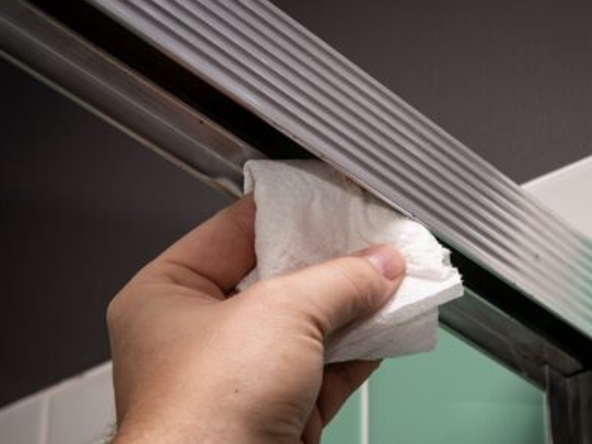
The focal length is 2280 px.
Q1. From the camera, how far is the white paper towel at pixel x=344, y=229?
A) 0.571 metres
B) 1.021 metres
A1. B) 1.021 metres

